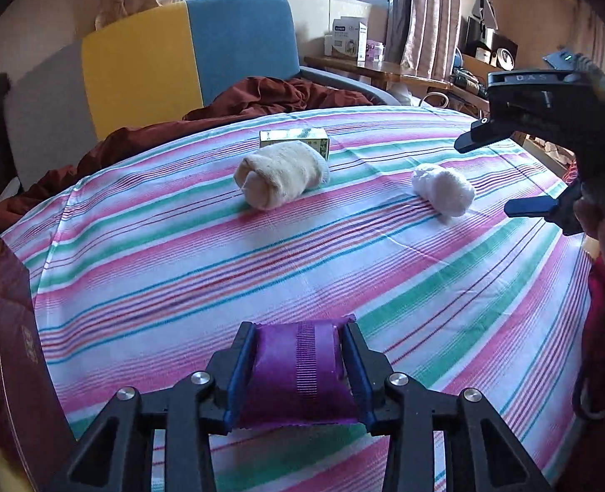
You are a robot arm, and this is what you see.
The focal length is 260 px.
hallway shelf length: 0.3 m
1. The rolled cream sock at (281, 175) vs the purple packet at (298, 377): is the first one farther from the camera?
Yep.
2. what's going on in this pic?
A black gripper has its jaws around a purple item on a striped cloth, with a rolled cream cloth, a small box and a white fluffy ball further back and another black device at the right.
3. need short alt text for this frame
Black gripper jaws around a purple item on a striped cloth.
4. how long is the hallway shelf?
0.3 m
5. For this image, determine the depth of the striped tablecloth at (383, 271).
16.8cm.
